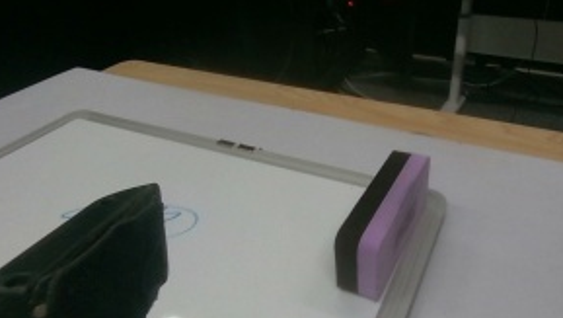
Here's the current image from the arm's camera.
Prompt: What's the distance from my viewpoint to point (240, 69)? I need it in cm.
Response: That's 165.4 cm.

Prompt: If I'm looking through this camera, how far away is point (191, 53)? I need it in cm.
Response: Its depth is about 146.8 cm.

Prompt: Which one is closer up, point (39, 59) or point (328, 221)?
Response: Point (328, 221), I think.

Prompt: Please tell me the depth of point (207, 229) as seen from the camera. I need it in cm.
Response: 34.0 cm, roughly.

